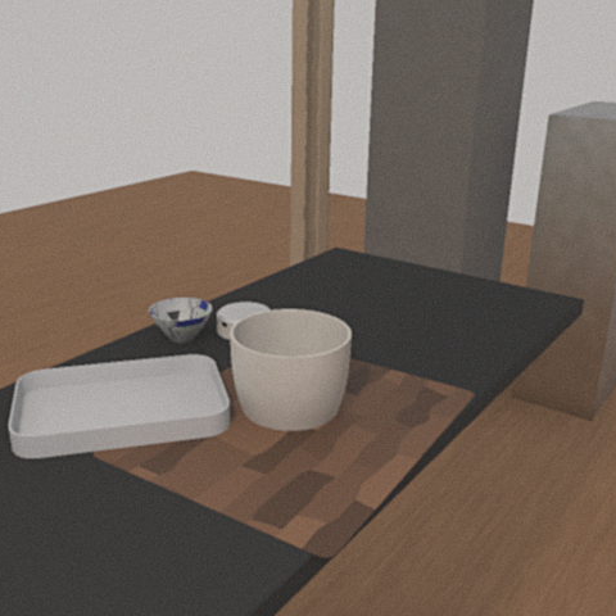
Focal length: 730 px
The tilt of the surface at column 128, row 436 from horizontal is 90°.
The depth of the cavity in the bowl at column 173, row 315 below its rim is 45 mm.
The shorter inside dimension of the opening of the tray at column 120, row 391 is 163 mm.
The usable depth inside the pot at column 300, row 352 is 98 mm.
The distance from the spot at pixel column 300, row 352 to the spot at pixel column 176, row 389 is 168 mm.
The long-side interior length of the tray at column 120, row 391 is 245 mm.
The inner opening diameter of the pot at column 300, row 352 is 138 mm.
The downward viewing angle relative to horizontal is 22°.
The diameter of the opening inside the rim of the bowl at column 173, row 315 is 89 mm.
